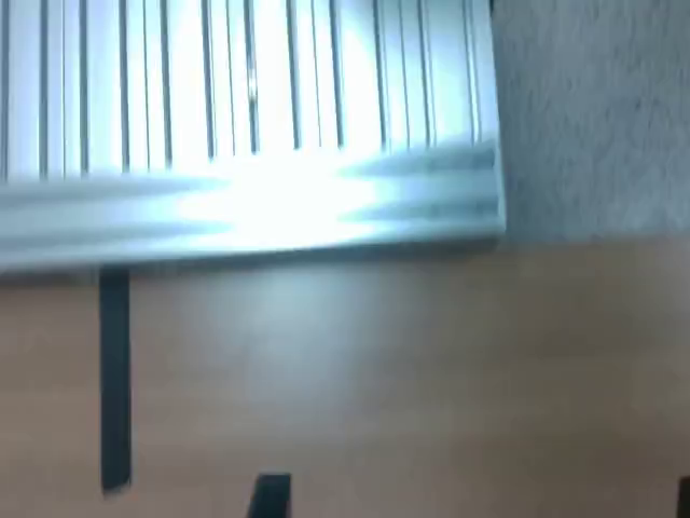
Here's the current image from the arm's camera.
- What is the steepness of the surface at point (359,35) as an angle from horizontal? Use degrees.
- 1°
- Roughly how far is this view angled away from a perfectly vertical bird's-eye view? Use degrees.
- 9°
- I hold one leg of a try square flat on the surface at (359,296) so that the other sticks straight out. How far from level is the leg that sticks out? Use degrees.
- 90°
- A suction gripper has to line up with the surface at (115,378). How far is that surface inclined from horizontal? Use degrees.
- 1°
